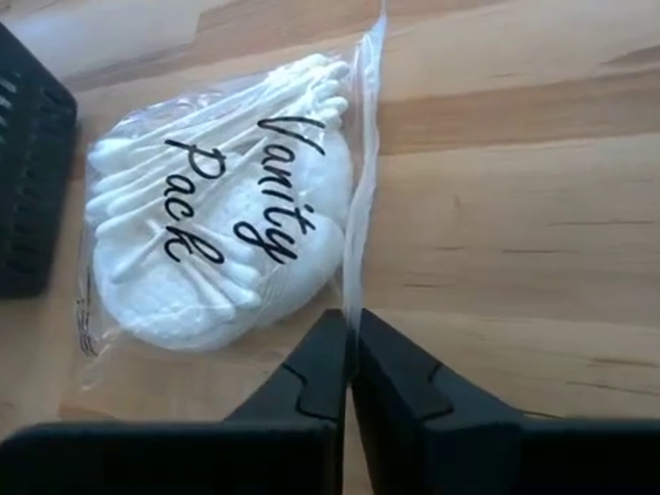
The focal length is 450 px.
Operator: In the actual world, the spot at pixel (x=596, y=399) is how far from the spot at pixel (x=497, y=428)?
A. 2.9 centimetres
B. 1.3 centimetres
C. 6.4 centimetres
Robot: C.
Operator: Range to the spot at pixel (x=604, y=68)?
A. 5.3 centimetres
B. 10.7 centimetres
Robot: B.
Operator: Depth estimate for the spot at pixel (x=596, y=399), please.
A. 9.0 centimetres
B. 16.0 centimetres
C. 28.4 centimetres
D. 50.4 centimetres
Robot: A.
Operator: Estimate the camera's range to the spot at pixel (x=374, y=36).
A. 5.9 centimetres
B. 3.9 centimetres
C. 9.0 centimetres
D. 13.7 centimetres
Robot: D.
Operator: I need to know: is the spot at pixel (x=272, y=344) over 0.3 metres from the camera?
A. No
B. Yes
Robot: A.
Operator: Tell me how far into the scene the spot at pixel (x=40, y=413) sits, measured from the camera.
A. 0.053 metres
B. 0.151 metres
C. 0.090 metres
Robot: B.
